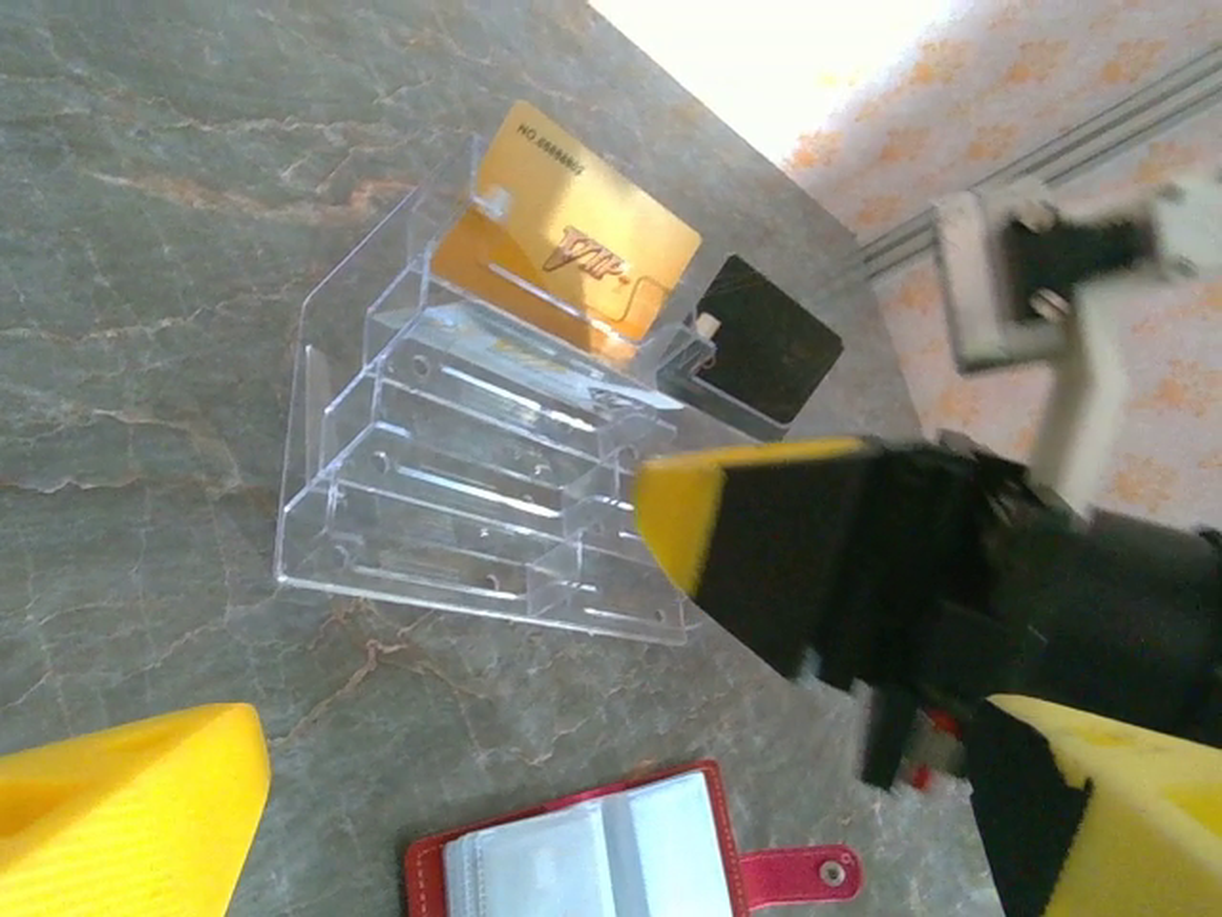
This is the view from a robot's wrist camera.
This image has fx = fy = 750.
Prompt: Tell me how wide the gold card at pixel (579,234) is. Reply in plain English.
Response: Probably around 0.053 m.

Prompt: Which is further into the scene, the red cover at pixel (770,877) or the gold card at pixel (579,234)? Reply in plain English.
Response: The red cover is the farther one.

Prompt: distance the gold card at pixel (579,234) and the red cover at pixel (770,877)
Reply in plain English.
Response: I get 0.279 m.

